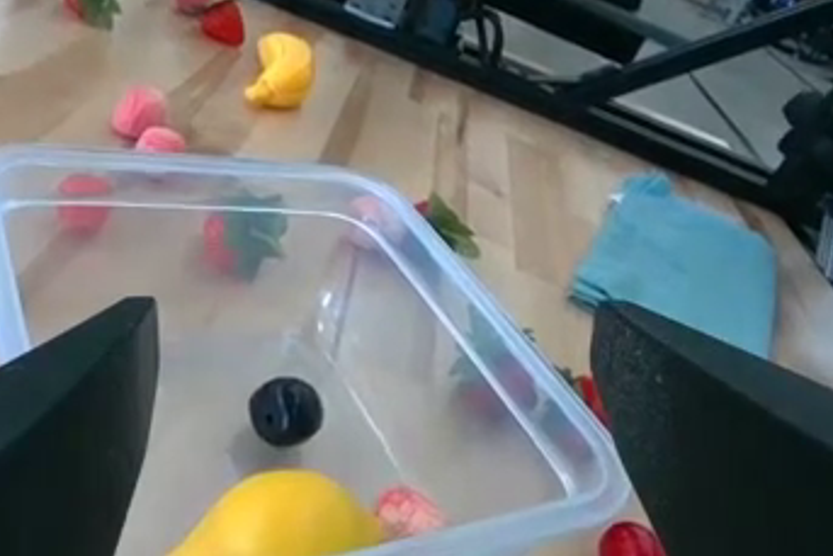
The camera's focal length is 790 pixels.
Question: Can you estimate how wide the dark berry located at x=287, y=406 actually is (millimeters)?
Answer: About 27 mm

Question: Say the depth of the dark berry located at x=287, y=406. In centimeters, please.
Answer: About 28.8 cm

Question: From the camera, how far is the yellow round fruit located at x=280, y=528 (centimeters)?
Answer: About 20.4 cm

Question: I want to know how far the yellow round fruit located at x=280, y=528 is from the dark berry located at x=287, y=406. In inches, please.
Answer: About 3.3 in

